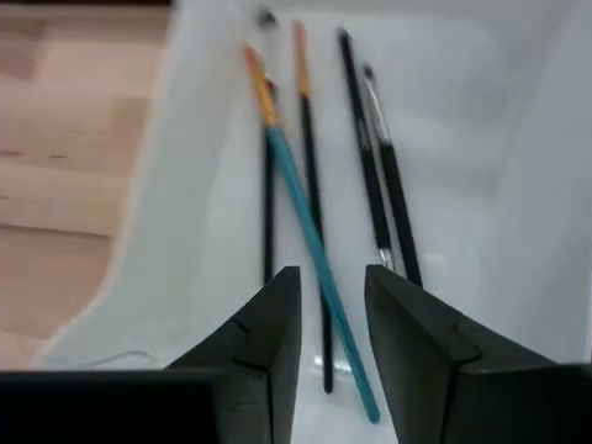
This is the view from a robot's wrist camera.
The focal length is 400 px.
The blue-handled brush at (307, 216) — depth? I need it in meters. It's roughly 0.183 m from the lens.
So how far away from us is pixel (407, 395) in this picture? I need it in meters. About 0.076 m.
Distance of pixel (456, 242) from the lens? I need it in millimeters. The depth is 171 mm.
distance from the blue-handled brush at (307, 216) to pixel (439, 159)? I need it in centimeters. Best guess: 6.4 cm.
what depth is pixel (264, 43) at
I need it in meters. That's 0.202 m.
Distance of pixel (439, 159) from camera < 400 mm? Yep
